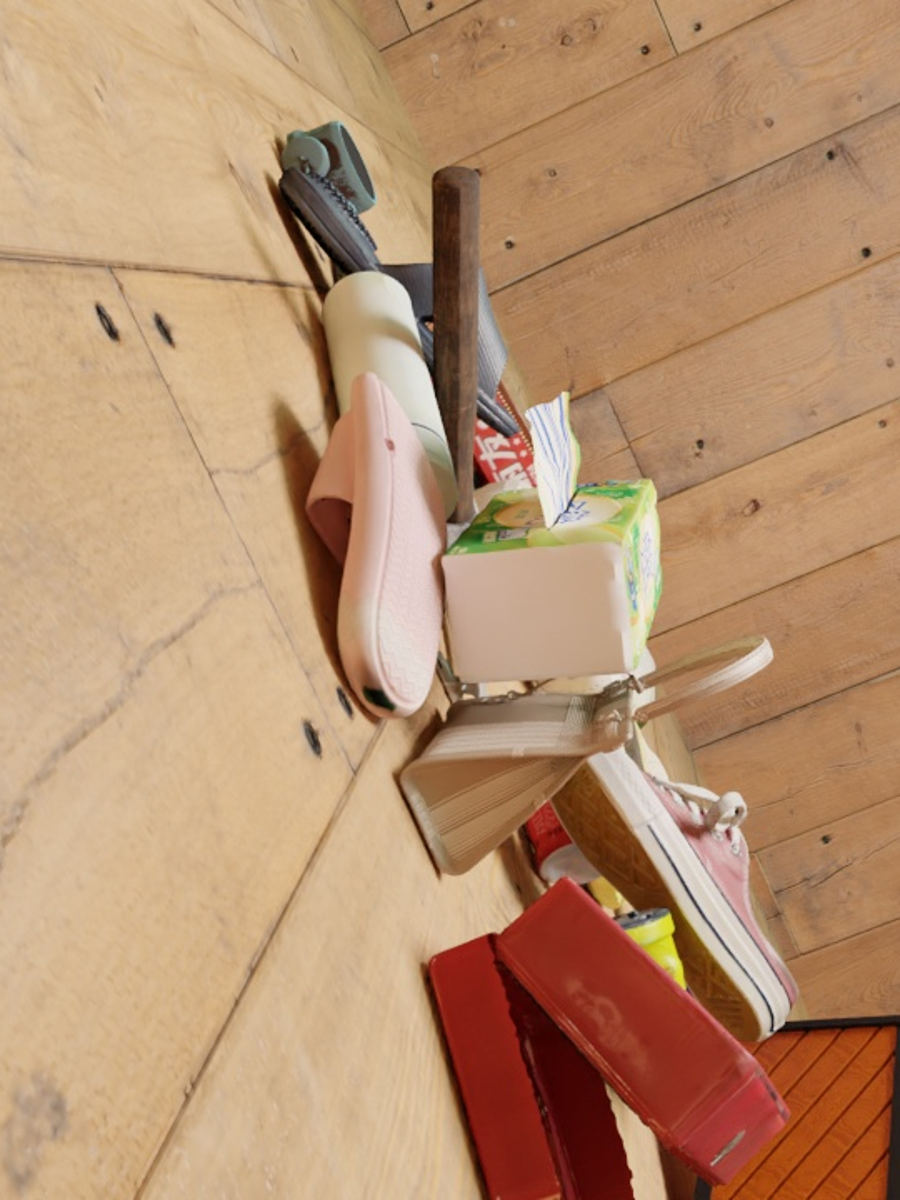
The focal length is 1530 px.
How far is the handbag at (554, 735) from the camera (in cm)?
84.1
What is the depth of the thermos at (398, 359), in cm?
102.7
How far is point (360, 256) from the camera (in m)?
1.13
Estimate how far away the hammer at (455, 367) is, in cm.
102.6
